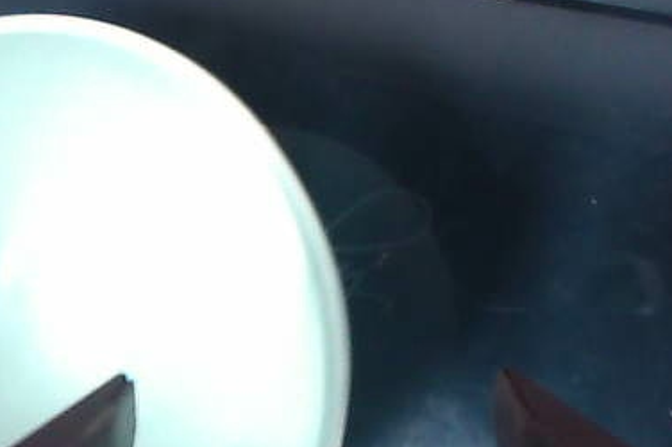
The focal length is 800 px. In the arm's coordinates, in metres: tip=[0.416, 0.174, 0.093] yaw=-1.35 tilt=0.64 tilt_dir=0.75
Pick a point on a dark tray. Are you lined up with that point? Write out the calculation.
Dark tray: pixel (579, 167)
Spot straight below the gripper: (317, 398)
Offset right in the picture ≈ 0.038 m
Offset up in the picture ≈ 0.045 m
Picture right, in the arm's axes = (cos(yaw), sin(yaw)) = (cos(-1.35), sin(-1.35)) = (0.219, -0.976)
Picture up, in the arm's axes = (-sin(yaw), cos(yaw)) = (0.976, 0.219)
Move = offset right × picture right + offset up × picture up = 0.038 × (0.219, -0.976) + 0.045 × (0.976, 0.219) = (0.052, -0.027) m
Goal = tip + move = (0.416, 0.174) + (0.052, -0.027) = (0.468, 0.147) m
Length of the move = √(0.052² + (-0.027)²) = 0.059 m
Lined up (within 0.02 m)? 0.059 ≥ 0.02, so no
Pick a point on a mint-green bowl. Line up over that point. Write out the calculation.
Mint-green bowl: pixel (33, 208)
Spot straight below the gripper: (317, 398)
Offset right in the picture ≈ -0.082 m
Offset up in the picture ≈ 0.038 m
Picture right, in the arm's axes = (cos(yaw), sin(yaw)) = (cos(-1.35), sin(-1.35)) = (0.219, -0.976)
Picture up, in the arm's axes = (-sin(yaw), cos(yaw)) = (0.976, 0.219)
Move = offset right × picture right + offset up × picture up = -0.082 × (0.219, -0.976) + 0.038 × (0.976, 0.219) = (0.019, 0.088) m
Goal = tip + move = (0.416, 0.174) + (0.019, 0.088) = (0.435, 0.262) m
Length of the move = √(0.019² + 0.088²) = 0.090 m
Lined up already (within 0.02 m)? 0.090 ≥ 0.02, so no
